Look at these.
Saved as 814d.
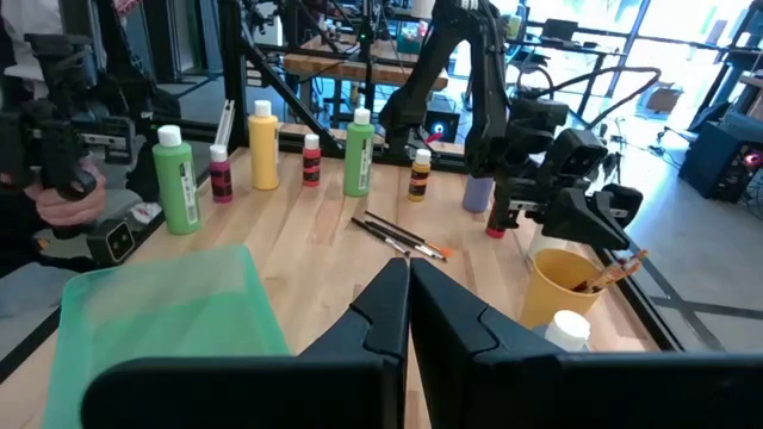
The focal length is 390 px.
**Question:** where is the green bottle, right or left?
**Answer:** Left.

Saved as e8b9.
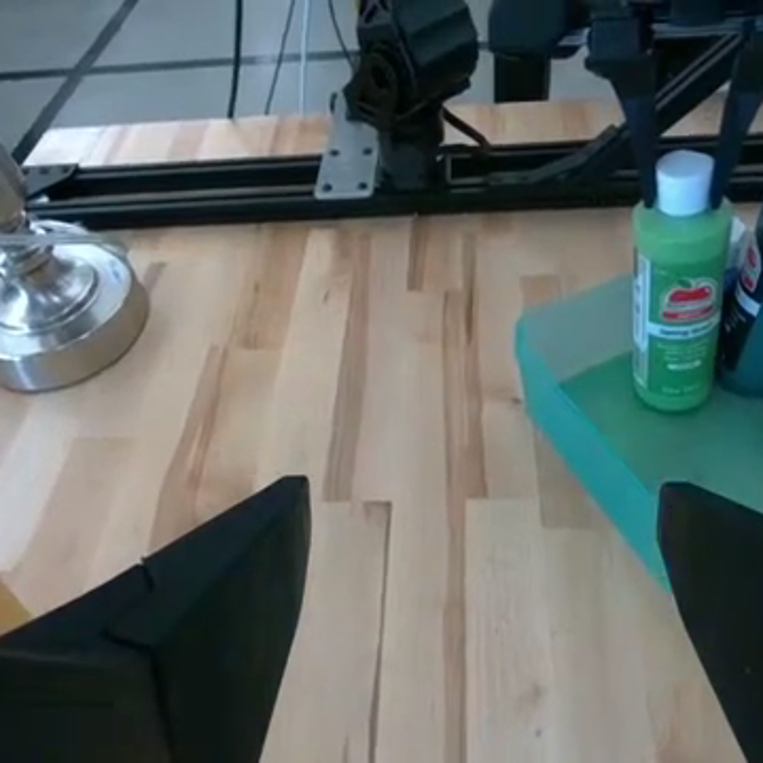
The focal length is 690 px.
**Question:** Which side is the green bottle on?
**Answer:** Right.

